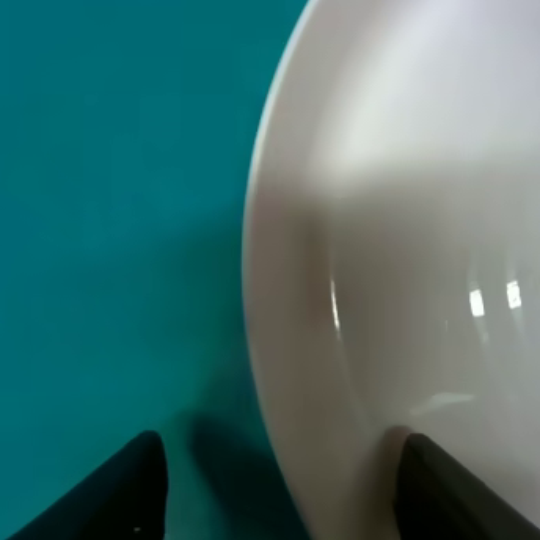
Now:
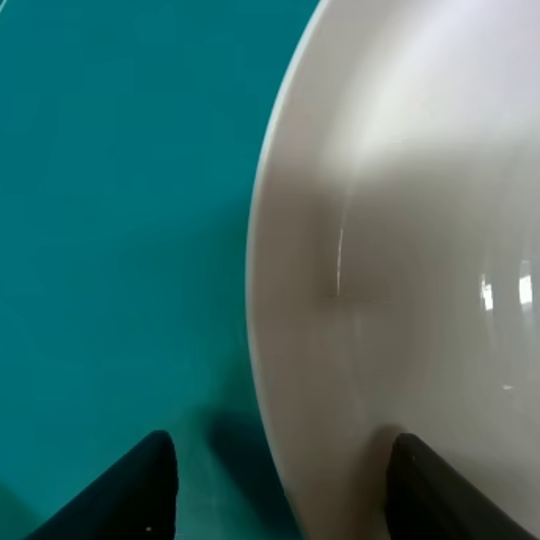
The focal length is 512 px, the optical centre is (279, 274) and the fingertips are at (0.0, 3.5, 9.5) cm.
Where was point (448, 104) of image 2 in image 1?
[418, 127]
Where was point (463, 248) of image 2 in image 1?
[444, 260]
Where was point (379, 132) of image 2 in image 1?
[358, 150]
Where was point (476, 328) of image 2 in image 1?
[466, 333]
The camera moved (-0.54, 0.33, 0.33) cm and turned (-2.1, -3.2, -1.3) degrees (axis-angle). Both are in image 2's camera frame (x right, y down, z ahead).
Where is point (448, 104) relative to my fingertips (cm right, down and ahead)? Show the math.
Same point in image 1: (418, 127)
Lens distortion: small
With the camera's turn undone = (418, 127) rotated by (2.1, 3.2, 1.3) degrees = (455, 107)
Shift in x = 455 − 448 = 7 px, too small to triangulate
Depth ≈ 9.5 cm
Right of the camera = (x − centre x) × depth / focal length = (448 − 279) × 9.5 / 512 = 3.1 cm
Down from the camera = (y − centre y) × depth / focal length = (104 − 274) × 9.5 / 512 = -3.2 cm
Offset = (right, down, depth) − fingertips = (3.1, -3.2, 9.5) − (0.0, 3.5, 9.5) = (3.1, -6.7, 0.0) cm
Between the fingers? no
